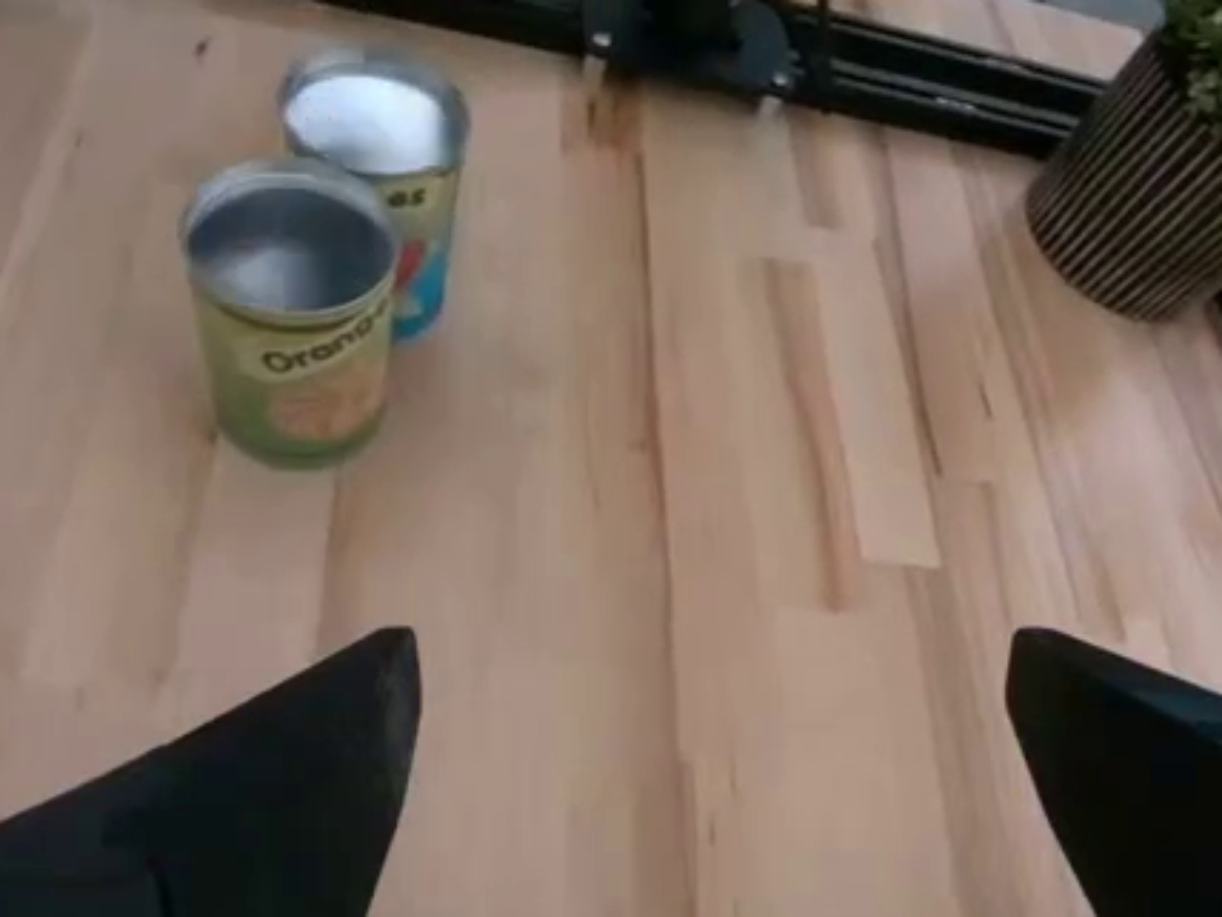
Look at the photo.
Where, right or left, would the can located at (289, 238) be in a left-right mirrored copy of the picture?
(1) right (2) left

(1) right

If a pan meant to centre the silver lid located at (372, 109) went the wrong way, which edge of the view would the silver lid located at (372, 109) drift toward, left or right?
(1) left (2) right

(1) left

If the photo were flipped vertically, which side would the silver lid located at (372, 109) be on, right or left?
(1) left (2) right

(1) left

